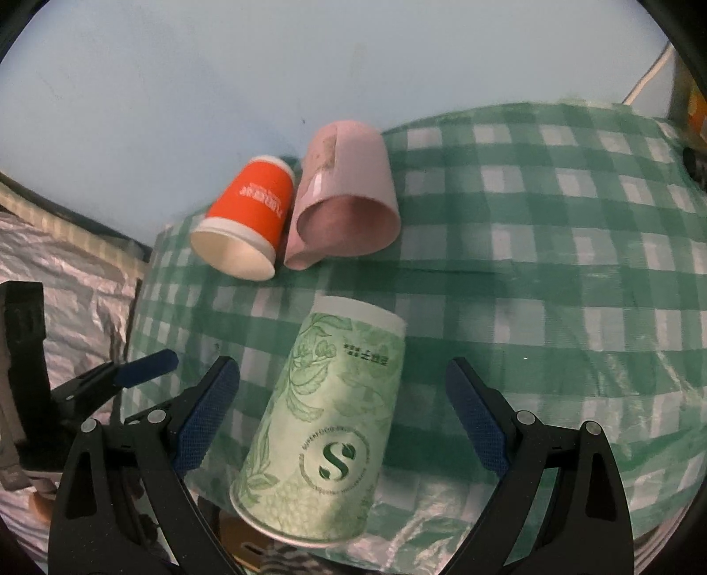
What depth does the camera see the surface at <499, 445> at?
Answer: 0.062 metres, roughly.
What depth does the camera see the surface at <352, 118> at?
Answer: 0.248 metres, roughly.
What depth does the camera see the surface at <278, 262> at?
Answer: 0.261 metres, roughly.
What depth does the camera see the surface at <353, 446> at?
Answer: 0.110 metres, roughly.
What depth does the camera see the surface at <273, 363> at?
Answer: 0.223 metres, roughly.
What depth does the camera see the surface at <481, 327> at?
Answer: 0.158 metres, roughly.
